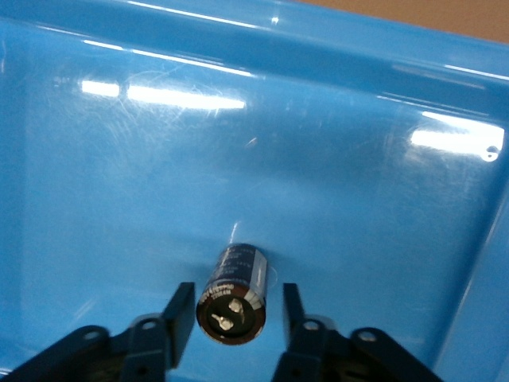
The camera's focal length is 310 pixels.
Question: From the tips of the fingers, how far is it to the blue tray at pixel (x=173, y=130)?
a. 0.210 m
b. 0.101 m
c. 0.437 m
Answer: b

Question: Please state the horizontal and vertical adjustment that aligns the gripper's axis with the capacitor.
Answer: Left: 0.001 m, up: 0.017 m

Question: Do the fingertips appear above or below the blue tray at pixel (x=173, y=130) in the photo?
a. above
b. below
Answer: b

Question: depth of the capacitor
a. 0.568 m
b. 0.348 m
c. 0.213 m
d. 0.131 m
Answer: d

